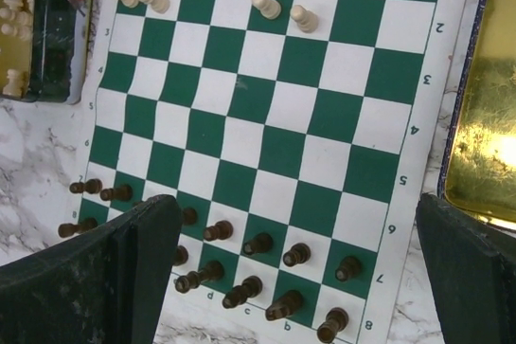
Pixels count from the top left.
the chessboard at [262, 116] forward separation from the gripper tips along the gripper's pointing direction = 15.7 cm
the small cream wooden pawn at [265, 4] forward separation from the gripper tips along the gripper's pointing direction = 20.8 cm
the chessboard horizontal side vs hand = left
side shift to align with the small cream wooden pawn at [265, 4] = 2.9 cm to the left
